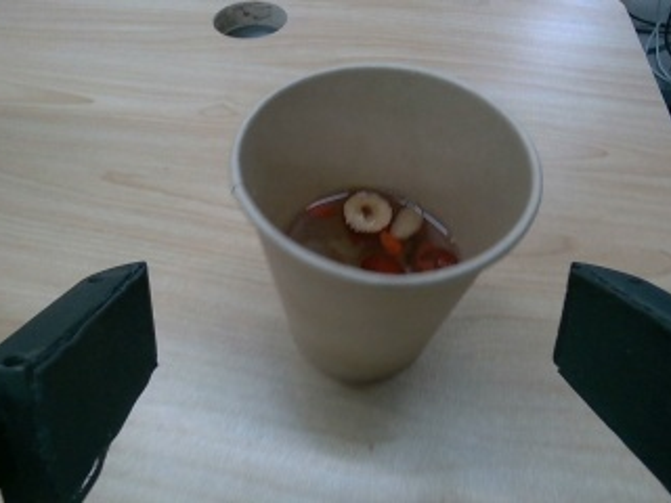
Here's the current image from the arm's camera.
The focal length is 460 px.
Of the wooden bench at (63, 126) and the point at (493, 49), which lies nearer to the camera? -> Looks like the wooden bench at (63, 126).
depth of the point at (491, 59)
[millimeters] -> It's 280 mm away.
Now find how far the point at (284, 200) is from the wooden bench at (63, 126). [millimeters] -> Approximately 166 mm.
Please estimate how far the point at (181, 229) lies from the point at (288, 22). [millimeters] -> Just about 182 mm.
Would you say the point at (57, 418) is behind the paper cup at (386, 210), depth-wise, from the camera's view? -> No.
